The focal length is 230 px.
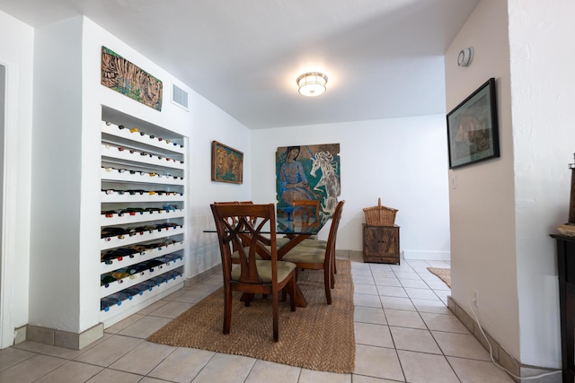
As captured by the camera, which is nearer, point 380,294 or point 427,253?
point 380,294

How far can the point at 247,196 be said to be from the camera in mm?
4414

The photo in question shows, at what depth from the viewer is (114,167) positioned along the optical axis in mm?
2314

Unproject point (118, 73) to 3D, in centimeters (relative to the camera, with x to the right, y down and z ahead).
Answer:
(-141, -99, 188)

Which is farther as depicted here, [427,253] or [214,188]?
[427,253]

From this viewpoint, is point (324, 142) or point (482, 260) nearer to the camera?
point (482, 260)

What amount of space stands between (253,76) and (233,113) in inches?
48.1

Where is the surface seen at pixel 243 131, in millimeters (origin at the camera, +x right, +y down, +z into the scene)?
(-829, -1122, 4215)

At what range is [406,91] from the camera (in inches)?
114

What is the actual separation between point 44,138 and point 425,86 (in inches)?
149

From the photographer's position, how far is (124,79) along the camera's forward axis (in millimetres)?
1937

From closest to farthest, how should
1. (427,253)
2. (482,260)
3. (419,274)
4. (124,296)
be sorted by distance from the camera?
(482,260) < (124,296) < (419,274) < (427,253)

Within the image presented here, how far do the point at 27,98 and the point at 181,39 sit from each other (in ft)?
4.02

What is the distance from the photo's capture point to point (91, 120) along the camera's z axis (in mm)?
1688

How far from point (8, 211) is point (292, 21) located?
96.7 inches

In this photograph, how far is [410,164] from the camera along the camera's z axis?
3.87 meters

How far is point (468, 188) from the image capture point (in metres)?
1.75

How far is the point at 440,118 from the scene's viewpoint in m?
3.75

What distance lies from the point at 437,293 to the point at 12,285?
3671mm

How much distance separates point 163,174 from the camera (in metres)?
2.71

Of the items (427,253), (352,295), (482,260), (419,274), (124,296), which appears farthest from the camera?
(427,253)

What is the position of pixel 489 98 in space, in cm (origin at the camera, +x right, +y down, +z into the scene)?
(126, -58, 142)

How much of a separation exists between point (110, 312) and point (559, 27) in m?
3.51
